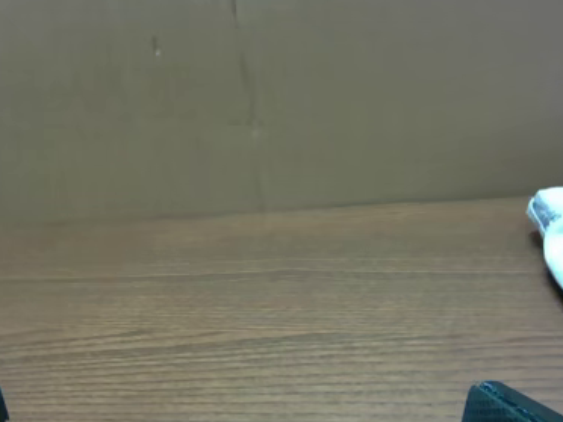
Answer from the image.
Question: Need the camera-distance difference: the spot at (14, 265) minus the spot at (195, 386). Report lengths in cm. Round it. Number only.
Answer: 22

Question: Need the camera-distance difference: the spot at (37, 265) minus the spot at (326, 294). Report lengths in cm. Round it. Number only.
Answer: 12

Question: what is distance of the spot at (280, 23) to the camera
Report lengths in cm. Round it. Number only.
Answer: 54

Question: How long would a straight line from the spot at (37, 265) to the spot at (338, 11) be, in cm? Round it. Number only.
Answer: 46

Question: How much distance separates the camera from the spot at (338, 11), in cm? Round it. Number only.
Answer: 53

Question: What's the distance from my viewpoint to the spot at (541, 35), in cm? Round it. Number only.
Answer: 53

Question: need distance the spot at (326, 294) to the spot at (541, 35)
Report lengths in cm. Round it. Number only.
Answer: 34

